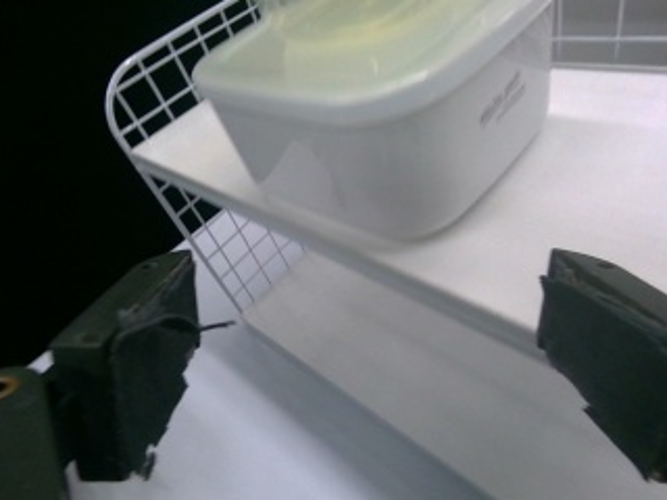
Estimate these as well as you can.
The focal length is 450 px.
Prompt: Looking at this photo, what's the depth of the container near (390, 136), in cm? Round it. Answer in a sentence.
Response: The camera is separated from the container near (390, 136) by 14 cm.

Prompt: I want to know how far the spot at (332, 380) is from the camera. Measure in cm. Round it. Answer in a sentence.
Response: The distance from the camera to the spot at (332, 380) is 36 cm.

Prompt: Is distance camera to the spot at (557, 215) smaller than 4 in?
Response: Nope

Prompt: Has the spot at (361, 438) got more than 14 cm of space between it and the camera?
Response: Yep

